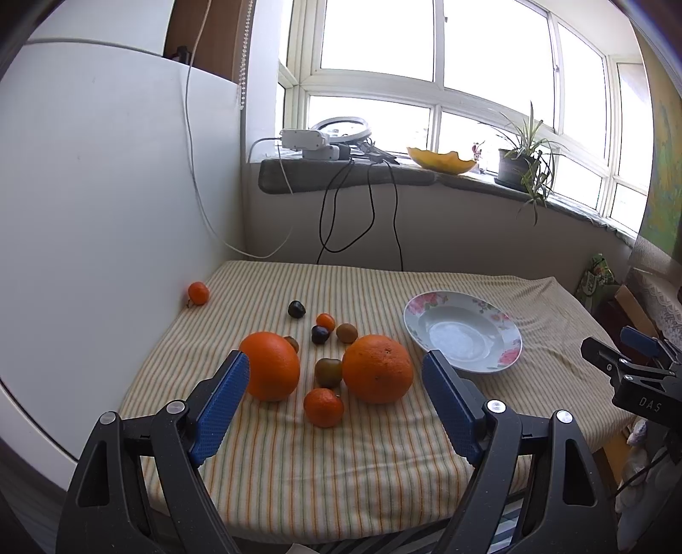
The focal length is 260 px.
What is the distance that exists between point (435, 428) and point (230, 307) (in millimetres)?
331

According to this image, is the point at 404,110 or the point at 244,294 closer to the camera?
the point at 244,294

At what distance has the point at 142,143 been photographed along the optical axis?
0.222m

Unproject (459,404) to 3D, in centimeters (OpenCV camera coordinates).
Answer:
(4.0, 3.9, 7.2)

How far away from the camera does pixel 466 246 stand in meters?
0.640

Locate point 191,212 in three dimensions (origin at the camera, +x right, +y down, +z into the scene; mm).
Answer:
(-241, -117, 379)

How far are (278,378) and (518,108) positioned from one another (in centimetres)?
181.7

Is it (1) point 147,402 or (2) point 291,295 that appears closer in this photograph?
(1) point 147,402

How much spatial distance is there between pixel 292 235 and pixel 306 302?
0.269 metres

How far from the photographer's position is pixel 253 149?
57.5cm

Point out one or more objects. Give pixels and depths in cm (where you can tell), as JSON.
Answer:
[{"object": "white panel", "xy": [107, 192]}, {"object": "greenish-brown fruit", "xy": [328, 372], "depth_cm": 26.6}, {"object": "lone mandarin", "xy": [198, 293], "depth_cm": 37.8}, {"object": "desk", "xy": [383, 477], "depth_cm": 17.8}]

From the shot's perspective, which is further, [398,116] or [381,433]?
[398,116]

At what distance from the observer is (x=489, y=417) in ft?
0.205

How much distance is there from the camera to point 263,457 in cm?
19.0

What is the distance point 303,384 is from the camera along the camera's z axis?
0.273m

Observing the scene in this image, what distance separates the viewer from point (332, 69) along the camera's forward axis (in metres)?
0.987

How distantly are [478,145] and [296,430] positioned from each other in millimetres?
1465

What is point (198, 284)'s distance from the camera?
1.258 feet
